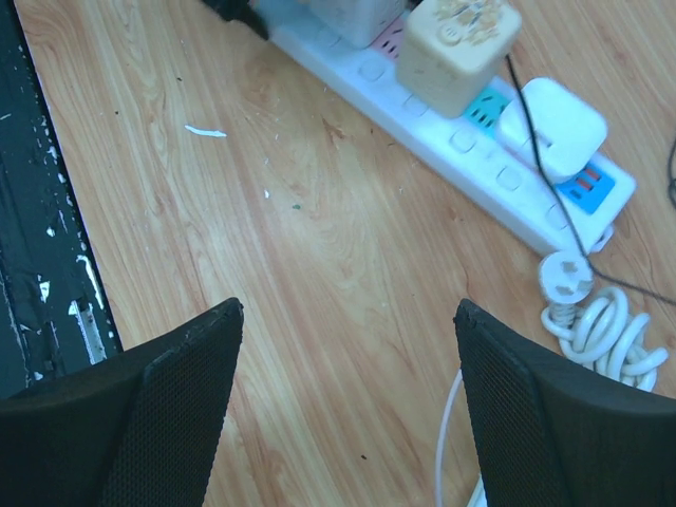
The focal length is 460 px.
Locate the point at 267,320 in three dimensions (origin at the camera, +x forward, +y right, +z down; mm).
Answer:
(335, -50, 49)

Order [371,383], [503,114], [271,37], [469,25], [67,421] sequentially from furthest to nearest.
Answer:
[271,37]
[371,383]
[503,114]
[469,25]
[67,421]

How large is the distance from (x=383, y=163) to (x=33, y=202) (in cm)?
27.2

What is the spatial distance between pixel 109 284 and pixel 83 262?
27mm

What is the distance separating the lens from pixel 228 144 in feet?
1.179

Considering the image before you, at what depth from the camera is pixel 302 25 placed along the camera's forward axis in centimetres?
33.0

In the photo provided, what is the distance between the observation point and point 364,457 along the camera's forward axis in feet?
1.032

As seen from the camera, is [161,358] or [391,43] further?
[391,43]

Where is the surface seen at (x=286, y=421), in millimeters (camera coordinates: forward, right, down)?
(322, -35, 118)

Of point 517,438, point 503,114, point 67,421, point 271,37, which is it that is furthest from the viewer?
point 271,37

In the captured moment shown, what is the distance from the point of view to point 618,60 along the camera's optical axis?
35.1 centimetres

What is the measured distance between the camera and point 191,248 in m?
0.347

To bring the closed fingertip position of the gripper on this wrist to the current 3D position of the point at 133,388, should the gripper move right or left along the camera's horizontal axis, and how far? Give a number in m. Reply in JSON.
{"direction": "left", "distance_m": 0.040}

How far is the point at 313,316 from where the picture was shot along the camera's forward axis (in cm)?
33.3

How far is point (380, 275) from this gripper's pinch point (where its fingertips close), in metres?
0.188

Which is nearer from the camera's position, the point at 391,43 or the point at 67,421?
the point at 67,421

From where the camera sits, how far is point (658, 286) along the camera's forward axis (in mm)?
320

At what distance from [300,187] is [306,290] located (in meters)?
0.079

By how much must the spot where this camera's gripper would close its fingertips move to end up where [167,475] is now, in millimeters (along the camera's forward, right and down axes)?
(-52, -39, 28)

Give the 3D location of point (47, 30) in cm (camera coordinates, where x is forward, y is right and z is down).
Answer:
(38.6, -24.0, -18.5)

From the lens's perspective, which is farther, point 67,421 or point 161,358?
point 161,358

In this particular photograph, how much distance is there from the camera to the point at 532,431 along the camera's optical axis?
3.11 inches

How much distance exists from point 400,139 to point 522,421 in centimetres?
27.5

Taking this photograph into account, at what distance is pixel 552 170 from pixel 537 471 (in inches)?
10.14

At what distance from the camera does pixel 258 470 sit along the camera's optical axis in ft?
1.043

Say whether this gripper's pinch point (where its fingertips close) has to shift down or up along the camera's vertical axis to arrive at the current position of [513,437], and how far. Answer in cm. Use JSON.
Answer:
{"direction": "down", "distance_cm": 1.9}

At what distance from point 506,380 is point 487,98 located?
269mm
